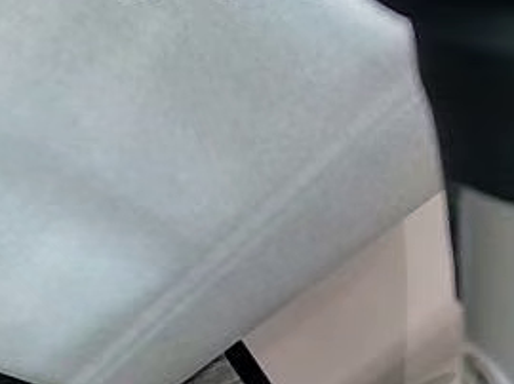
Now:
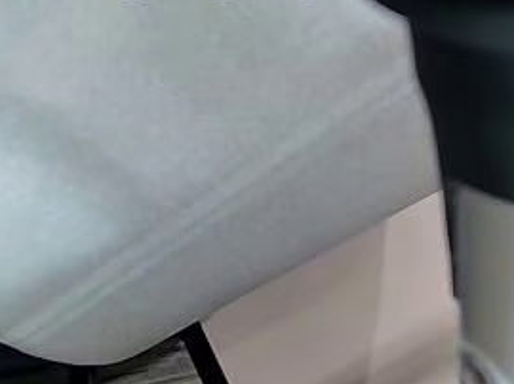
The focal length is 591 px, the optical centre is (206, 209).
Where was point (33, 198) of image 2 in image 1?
[77, 257]
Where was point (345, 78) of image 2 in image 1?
[357, 100]
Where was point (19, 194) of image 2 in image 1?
[64, 255]
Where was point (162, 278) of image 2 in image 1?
[206, 308]
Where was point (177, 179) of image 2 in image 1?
[210, 217]
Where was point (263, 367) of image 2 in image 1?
[302, 364]
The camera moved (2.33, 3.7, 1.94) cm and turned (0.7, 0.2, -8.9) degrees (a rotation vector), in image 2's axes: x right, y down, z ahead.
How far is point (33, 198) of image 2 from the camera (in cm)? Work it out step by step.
Match in image 1: (77, 257)
Lens distortion: small
Corrected for the turn = (77, 257) rotated by (-0.7, -0.2, 8.9) degrees = (68, 244)
Parallax in y = 244 - 198 = 46 px
Pixels from centre = 244 - 209 = 35 px
Depth = (focal length * move down - pixels from centre * move ahead) / parallax = (591 * 3.7 - 35 * 1.94) / 46 = (2186.7 - 67.9) / 46 = 2118.8 / 46 = 46.1 cm
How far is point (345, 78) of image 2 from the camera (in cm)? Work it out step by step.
Match in image 1: (357, 100)
Lens distortion: small
Corrected for the turn = (357, 100) rotated by (-0.7, -0.2, 8.9) degrees = (369, 132)
Parallax in y = 132 - 78 = 54 px
Pixels from centre = 132 - 209 = -77 px
Depth = (focal length * move down - pixels from centre * move ahead) / parallax = (591 * 3.7 - (-77) * 1.94) / 54 = (2186.7 - (-149.38)) / 54 = 2336.08 / 54 = 43.3 cm
